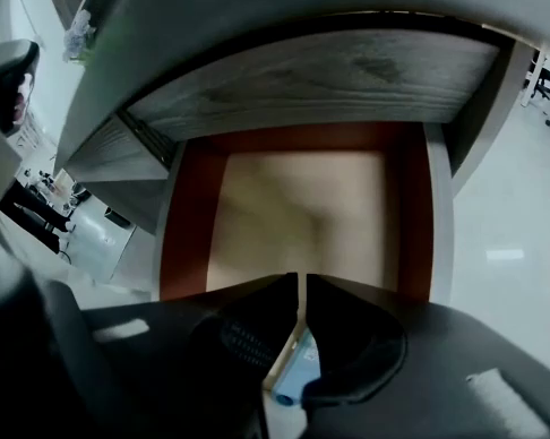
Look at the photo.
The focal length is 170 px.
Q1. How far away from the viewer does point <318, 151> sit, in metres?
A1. 0.13 m.

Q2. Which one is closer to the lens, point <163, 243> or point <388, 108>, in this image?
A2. Point <388, 108>.

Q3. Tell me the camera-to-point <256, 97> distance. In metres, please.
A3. 0.06 m.

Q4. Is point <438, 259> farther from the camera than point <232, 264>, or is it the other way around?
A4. Point <232, 264>.

